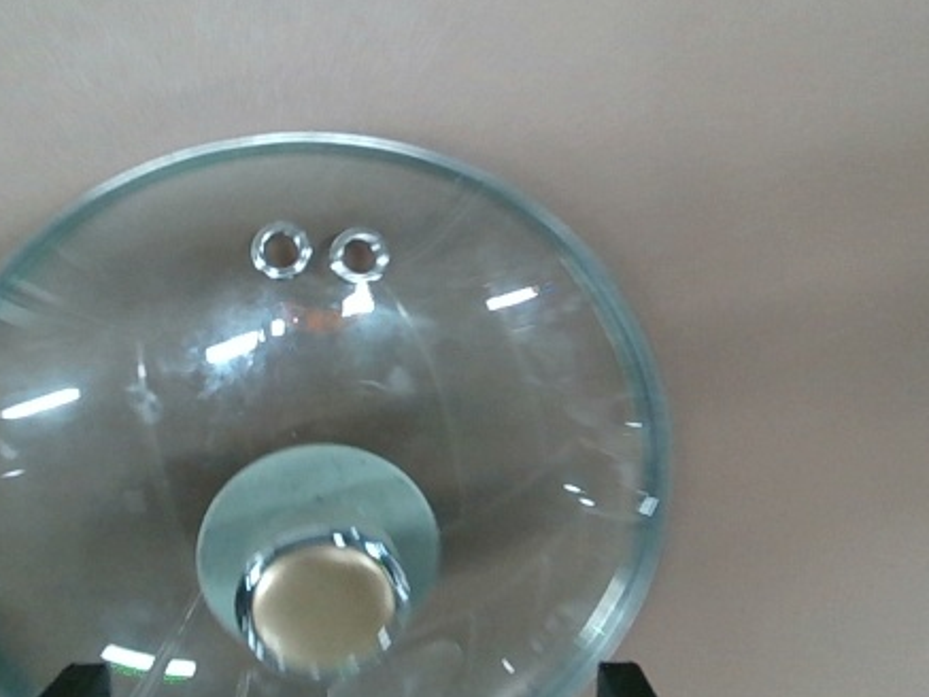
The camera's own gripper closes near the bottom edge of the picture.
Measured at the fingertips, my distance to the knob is 5cm.
